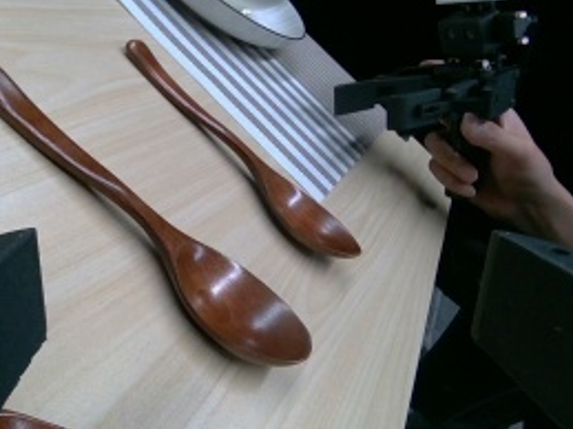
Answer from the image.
Q1. Estimate the real-world distance between point 505,304 and point 478,162. [inches] No need to be exact. Number only.
A1. 14

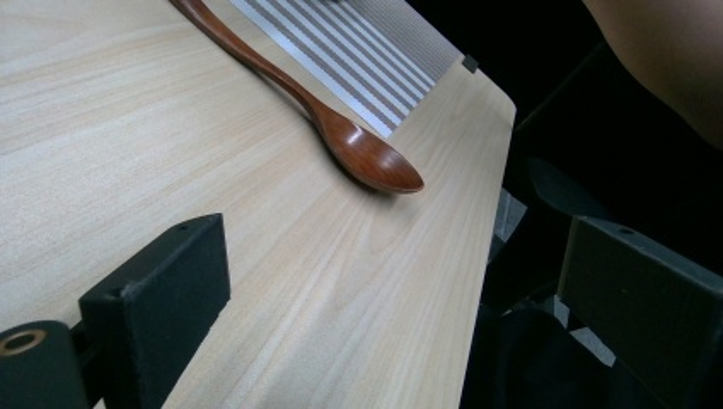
Q2. Estimate the real-world distance between point 92,46 and point 394,67. [inches] No need to be exact. Number only.
A2. 9

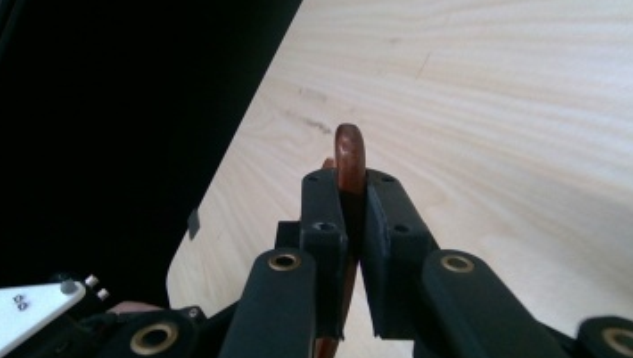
Q3. Estimate the real-world distance between point 391,235 and point 612,182. [inches] No need to be exact. Number only.
A3. 5

